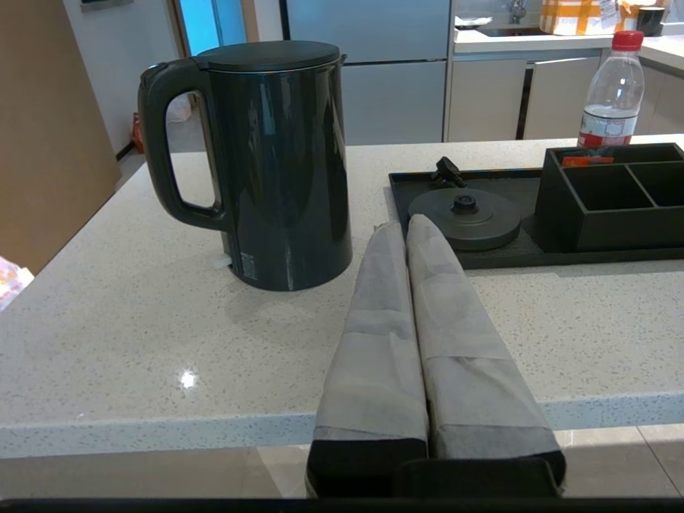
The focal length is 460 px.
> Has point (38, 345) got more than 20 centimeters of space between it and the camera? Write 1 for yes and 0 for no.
1
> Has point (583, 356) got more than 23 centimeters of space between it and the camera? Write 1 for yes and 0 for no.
1
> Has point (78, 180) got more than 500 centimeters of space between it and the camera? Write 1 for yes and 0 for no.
0
